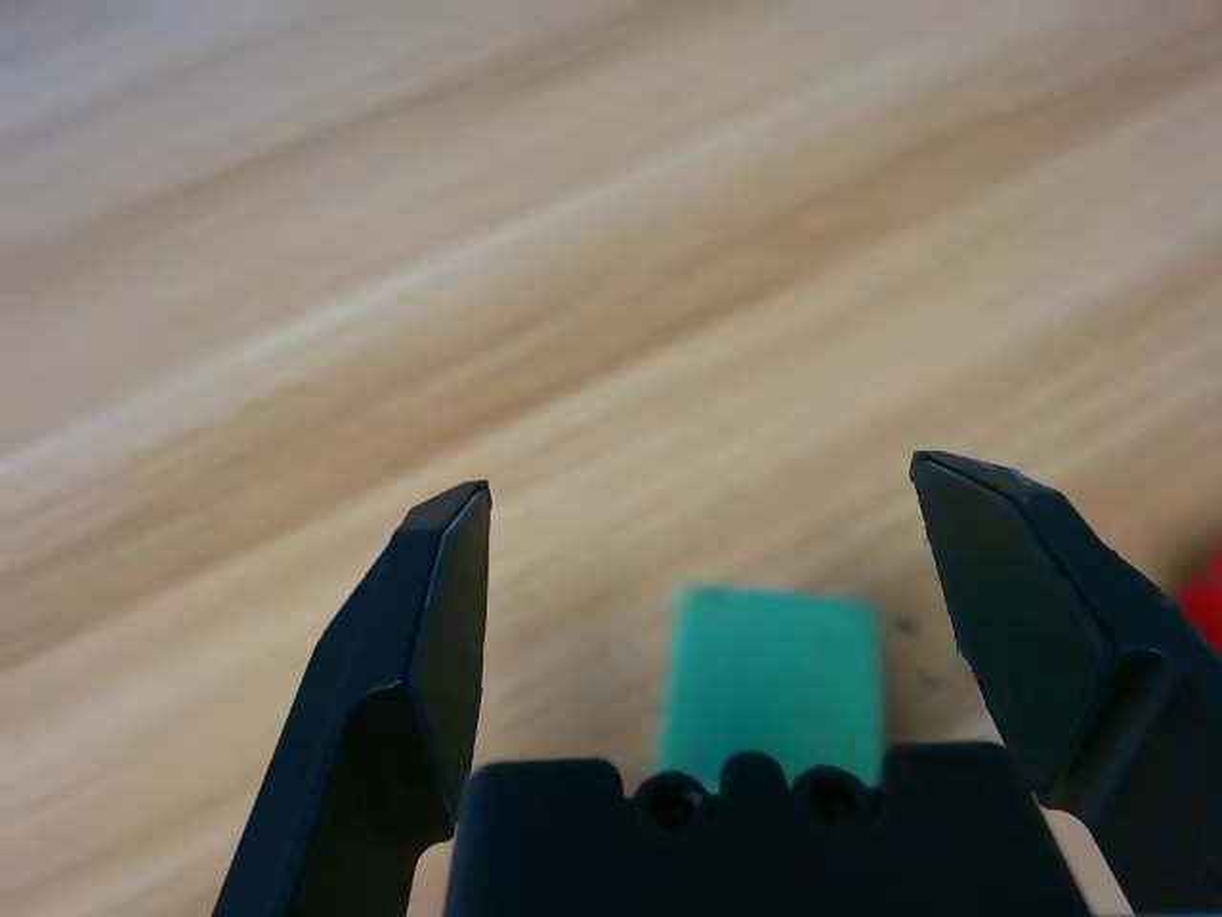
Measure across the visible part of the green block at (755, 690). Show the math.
Actual span: about 3.9 cm
Opposite edges: (671, 683), (882, 701)
Span in the image = sqrt((882 - 671)^2 + (701 - 683)^2) = 212 px
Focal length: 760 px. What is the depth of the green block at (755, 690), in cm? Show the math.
Depth = focal length * actual span / span in the image = 760 * 3.9 / 212 = 14.0 cm
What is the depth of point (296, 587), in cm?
21.6
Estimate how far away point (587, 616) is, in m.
0.197
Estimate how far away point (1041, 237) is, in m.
0.243
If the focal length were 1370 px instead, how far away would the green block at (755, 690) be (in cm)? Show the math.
Depth = focal length * actual span / span in the image = 1370 * 3.9 / 212 = 25.2 cm
